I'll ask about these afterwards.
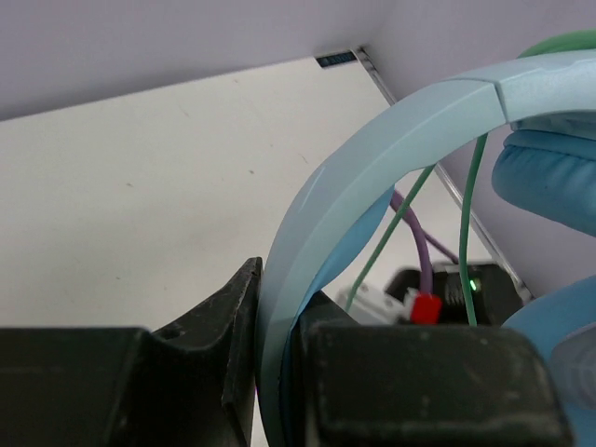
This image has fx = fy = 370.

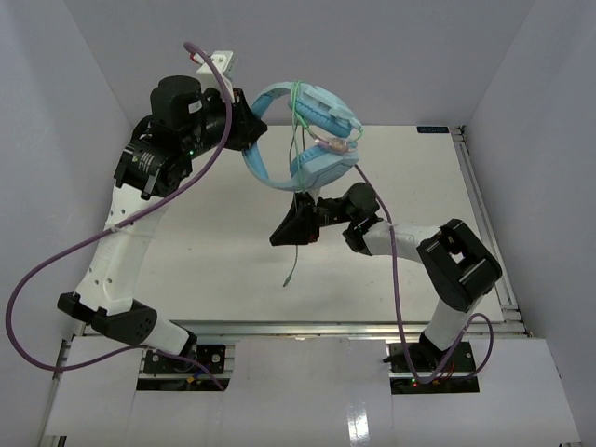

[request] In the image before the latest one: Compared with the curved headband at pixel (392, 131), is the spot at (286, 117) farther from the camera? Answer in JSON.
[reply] {"result": true}
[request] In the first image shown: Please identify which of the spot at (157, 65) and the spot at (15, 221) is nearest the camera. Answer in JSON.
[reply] {"result": "spot at (15, 221)"}
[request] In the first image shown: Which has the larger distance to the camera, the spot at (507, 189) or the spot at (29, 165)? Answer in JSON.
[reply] {"result": "spot at (29, 165)"}
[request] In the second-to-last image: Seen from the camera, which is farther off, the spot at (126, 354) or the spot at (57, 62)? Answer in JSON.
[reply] {"result": "spot at (57, 62)"}
